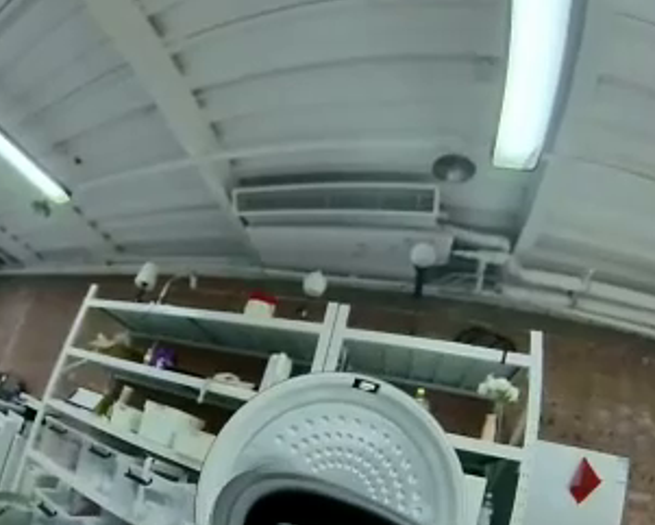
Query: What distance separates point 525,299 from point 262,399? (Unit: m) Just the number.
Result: 2.16
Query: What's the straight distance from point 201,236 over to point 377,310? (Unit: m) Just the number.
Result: 1.72
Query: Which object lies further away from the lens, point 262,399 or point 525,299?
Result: point 525,299
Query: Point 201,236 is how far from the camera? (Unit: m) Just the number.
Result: 2.96
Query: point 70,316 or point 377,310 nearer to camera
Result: point 377,310
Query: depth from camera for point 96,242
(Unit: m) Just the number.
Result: 3.32
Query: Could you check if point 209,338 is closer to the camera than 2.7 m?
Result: yep
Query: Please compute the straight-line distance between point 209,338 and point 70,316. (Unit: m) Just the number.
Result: 2.05
